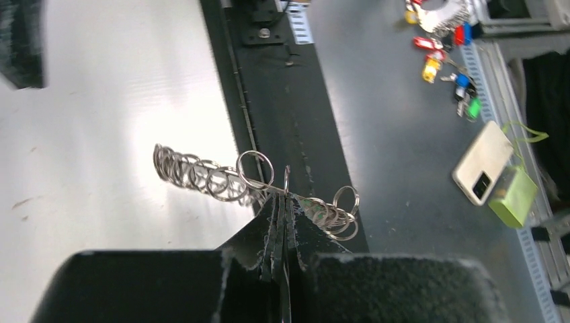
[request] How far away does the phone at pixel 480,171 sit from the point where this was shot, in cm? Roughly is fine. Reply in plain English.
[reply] 53 cm.
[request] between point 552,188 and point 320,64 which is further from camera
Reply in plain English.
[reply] It would be point 552,188.
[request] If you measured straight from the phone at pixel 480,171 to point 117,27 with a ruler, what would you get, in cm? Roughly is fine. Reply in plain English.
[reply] About 61 cm, straight-line.
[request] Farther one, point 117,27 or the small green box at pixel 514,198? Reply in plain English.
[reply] The small green box at pixel 514,198 lies farther out.
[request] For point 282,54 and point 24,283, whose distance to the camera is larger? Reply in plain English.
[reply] Looks like point 282,54.
